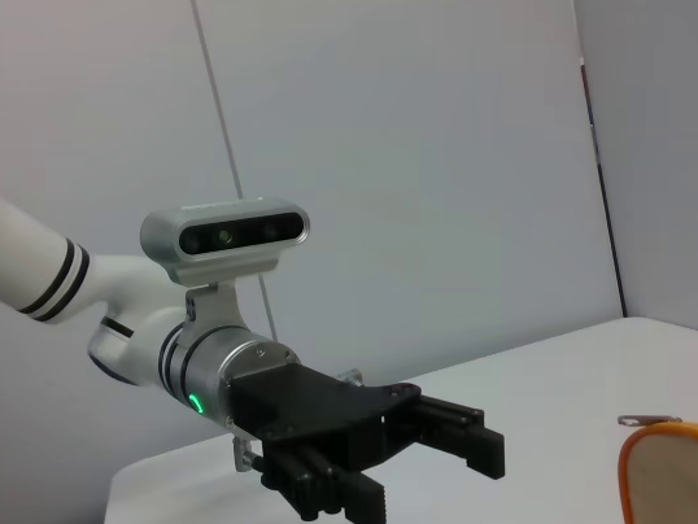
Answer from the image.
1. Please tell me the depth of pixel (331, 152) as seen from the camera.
Around 85 cm.
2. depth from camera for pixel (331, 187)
Around 86 cm.
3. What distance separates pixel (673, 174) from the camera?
Around 81 cm.
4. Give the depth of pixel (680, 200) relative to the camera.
Around 81 cm.
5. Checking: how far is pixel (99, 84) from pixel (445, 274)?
Around 42 cm.
